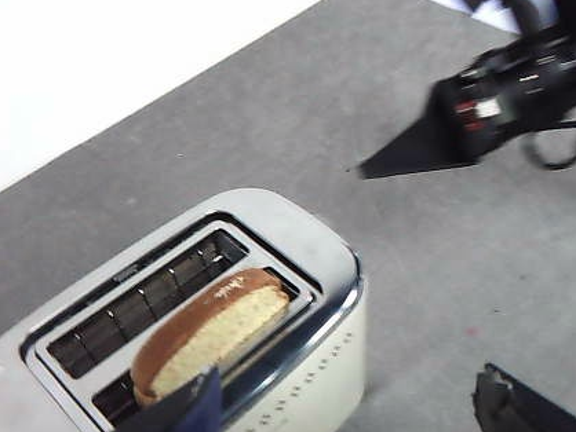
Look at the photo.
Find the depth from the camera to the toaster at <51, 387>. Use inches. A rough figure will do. 15 inches.
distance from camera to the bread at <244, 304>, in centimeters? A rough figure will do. 37 centimeters.
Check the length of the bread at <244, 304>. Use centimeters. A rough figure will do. 10 centimeters.
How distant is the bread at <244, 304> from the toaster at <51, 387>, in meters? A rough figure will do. 0.13 meters.
